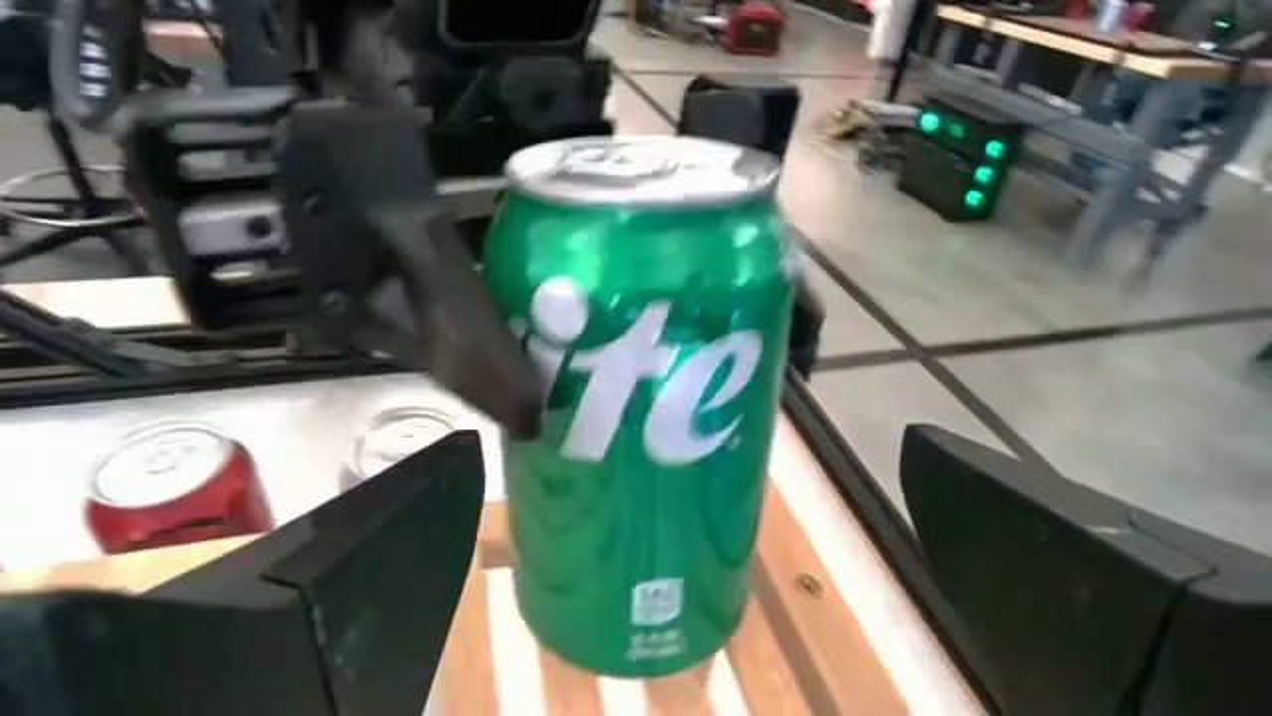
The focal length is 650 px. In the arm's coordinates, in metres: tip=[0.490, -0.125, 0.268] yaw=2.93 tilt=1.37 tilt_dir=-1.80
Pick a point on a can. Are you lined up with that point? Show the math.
Can: pixel (640, 394)
Spot straight below the gripper: (653, 682)
Offset right in the picture: about -0.010 m
Offset up in the picture: about 0.012 m
Picture right, in the arm's axes = (cos(yaw), sin(yaw)) = (cos(2.93), sin(2.93)) = (-0.978, 0.210)
Picture up, in the arm's axes = (-sin(yaw), cos(yaw)) = (-0.210, -0.978)
Move = offset right * picture right + offset up * picture up = -0.010 * (-0.978, 0.210) + 0.012 * (-0.210, -0.978) = (0.007, -0.014) m
New position = tip + move = (0.490, -0.125) + (0.007, -0.014) = (0.497, -0.139) m
Length of the move = sqrt(0.007^2 + (-0.014)^2) = 0.016 m
Lined up (within 0.02 m)? 0.016 < 0.02, so yes
